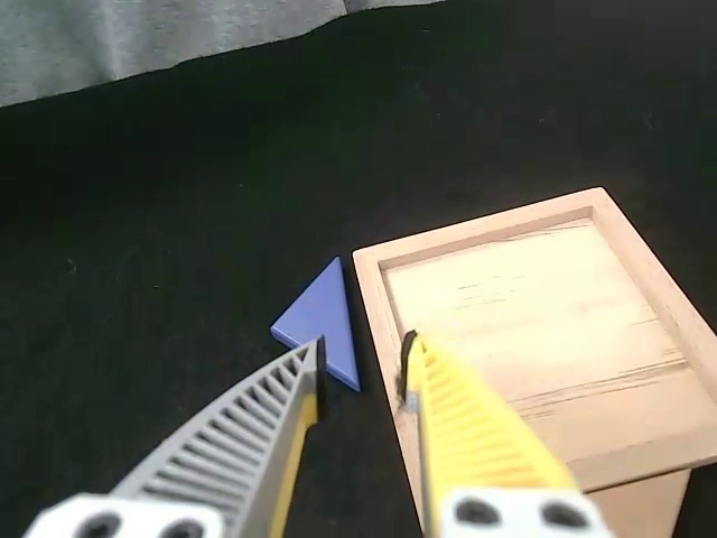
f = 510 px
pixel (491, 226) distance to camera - 0.233 m
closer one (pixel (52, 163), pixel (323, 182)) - pixel (323, 182)
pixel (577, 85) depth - 0.290 m
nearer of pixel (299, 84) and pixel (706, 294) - pixel (706, 294)
